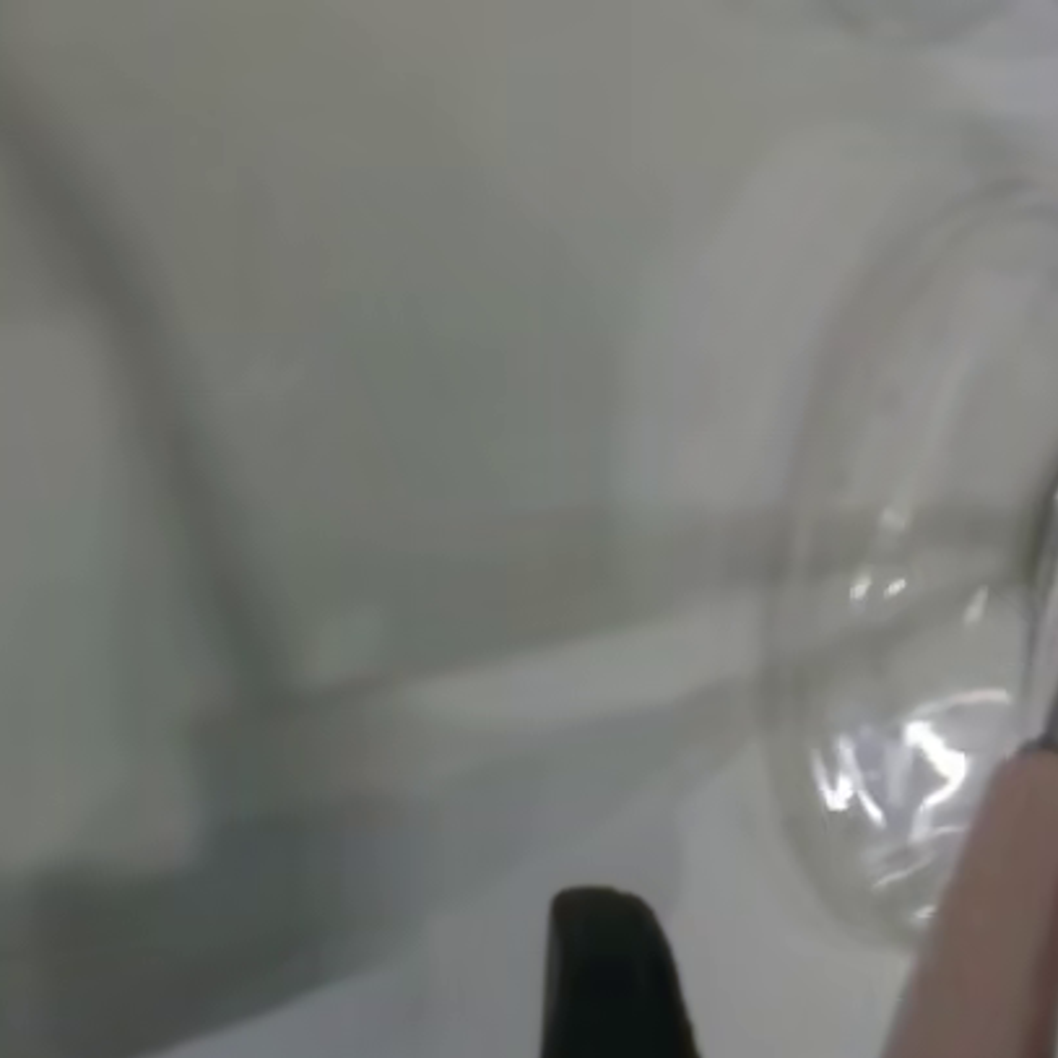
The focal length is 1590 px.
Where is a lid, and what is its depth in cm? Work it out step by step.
Position in the image: (991, 344)
Edge pixels: (816, 879), (1044, 188)
Apparent size = √((1044 − 816)² + (879 − 188)²) = 728 px
Physical size ≈ 9.0 cm
Depth = focal length × physical size ÷ apparent size = 1590 × 9.0 ÷ 728 = 19.7 cm
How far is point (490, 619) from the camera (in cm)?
14.6
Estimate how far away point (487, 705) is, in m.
0.149
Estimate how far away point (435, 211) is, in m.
0.134
